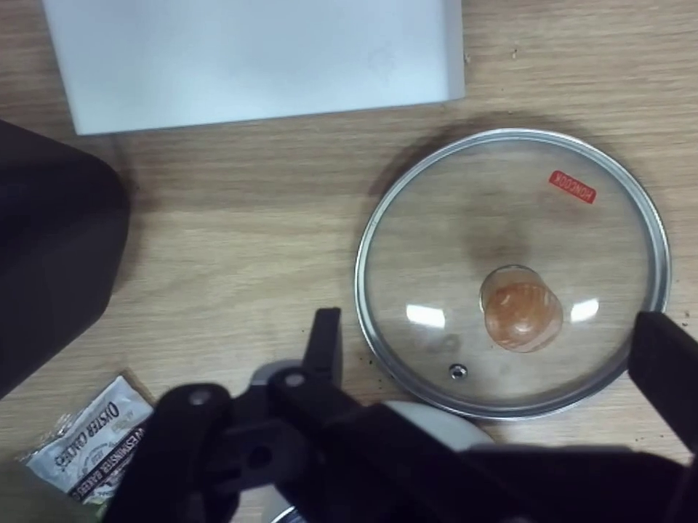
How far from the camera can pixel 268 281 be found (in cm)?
31.9

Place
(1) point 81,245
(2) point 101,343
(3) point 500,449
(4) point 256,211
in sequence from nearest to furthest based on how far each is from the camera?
(3) point 500,449, (1) point 81,245, (4) point 256,211, (2) point 101,343

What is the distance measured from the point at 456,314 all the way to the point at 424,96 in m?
0.136

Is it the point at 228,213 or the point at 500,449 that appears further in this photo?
the point at 228,213

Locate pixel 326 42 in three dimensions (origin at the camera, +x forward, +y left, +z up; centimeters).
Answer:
(22.2, 0.9, 9.0)

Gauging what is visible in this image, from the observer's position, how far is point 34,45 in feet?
0.966

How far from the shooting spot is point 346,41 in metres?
0.221

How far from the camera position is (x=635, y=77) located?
26.2cm

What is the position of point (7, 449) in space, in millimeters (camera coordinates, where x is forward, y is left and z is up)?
(374, 226, -126)

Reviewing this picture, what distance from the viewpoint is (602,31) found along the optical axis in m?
0.258

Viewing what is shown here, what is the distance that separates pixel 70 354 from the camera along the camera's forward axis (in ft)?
1.144

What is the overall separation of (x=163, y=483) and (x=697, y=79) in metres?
0.296

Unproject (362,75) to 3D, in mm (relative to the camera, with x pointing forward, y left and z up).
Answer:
(224, -6, 78)

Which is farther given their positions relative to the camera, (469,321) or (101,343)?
(101,343)

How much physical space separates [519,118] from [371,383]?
17.6 centimetres

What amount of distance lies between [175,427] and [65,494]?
341 millimetres

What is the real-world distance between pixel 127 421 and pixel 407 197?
0.220 m

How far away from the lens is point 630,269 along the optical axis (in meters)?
0.290

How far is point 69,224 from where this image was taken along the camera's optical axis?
0.792 ft

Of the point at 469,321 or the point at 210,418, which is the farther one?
the point at 469,321

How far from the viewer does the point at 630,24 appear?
0.255 m

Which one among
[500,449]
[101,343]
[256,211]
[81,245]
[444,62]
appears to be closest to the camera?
[500,449]

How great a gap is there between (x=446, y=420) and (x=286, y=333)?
10.8 cm
